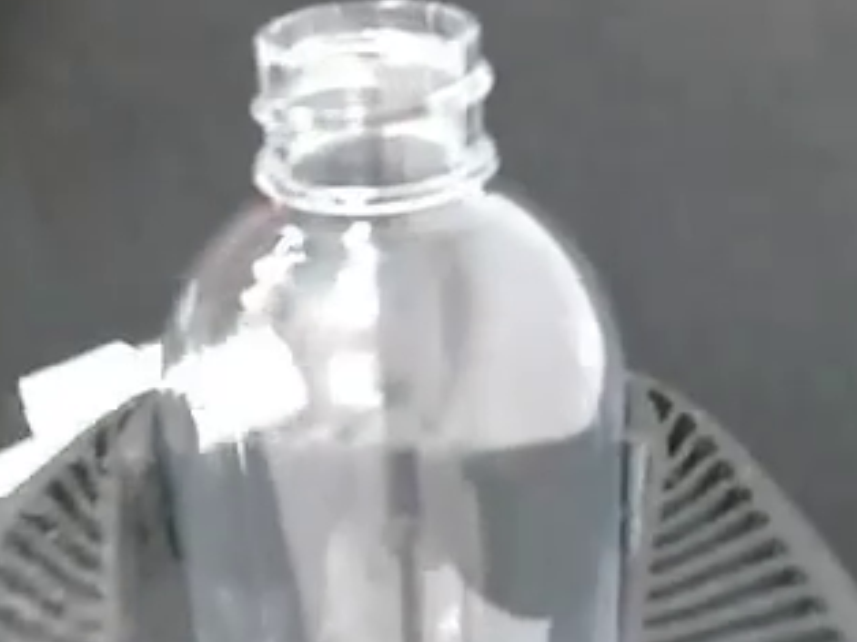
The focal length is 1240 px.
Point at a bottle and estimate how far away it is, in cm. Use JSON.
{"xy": [397, 364], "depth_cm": 10.7}
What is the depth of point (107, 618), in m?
0.101
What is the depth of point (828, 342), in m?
0.235
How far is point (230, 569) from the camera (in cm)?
11.3
